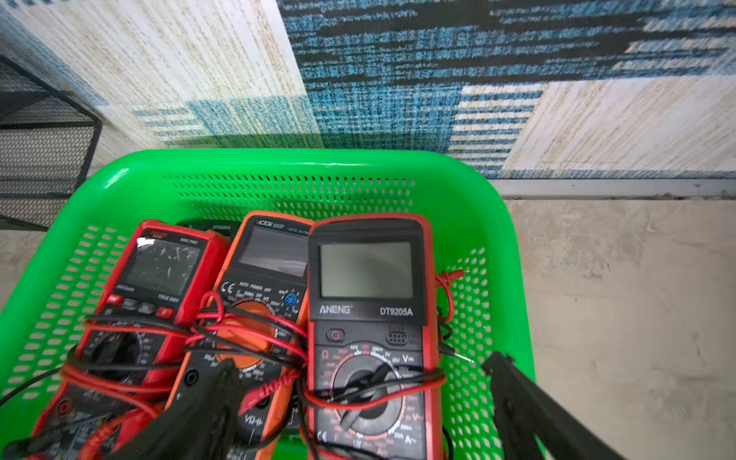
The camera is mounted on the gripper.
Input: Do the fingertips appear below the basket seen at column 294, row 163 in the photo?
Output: Yes.
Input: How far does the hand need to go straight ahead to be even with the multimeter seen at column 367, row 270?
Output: About 8.1 cm.
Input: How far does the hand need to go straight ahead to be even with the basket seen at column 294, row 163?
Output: About 16.0 cm.
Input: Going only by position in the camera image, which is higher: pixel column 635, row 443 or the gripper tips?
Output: The gripper tips.
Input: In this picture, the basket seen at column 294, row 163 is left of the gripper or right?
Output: Left.
